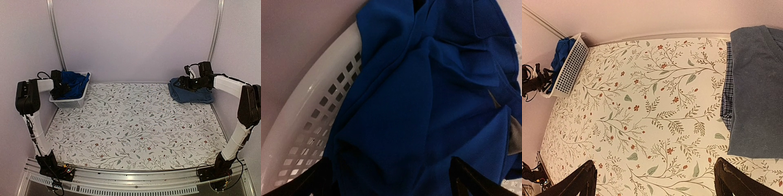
**Question:** Tell me the distance from the viewpoint to the small-checked shirt near <727, 94>. Roughly is fine. Write numbers in words.
**Answer:** Twenty-five centimetres

**Question:** The slate-blue garment near <755, 81> is how far from the camera? Roughly is fine. Write numbers in words.
**Answer:** Eighteen centimetres

**Question:** Which is farther from the spot the photo was taken from, point <700, 174> or point <599, 153>?
**Answer:** Point <599, 153>

**Question:** Estimate how far from the lens point <658, 133> is. Roughly is fine. Write numbers in words.
**Answer:** Thirty centimetres

**Question:** How far away does point <723, 174> sit from the point where this was shot? Roughly is fine. Write numbers in words.
**Answer:** Eight centimetres

**Question:** Would point <672, 180> be farther from the viewpoint than point <649, 162>?
**Answer:** No

**Question:** Guess how far point <609, 18> is from the lens. Roughly is fine. Write numbers in words.
**Answer:** Forty-three centimetres

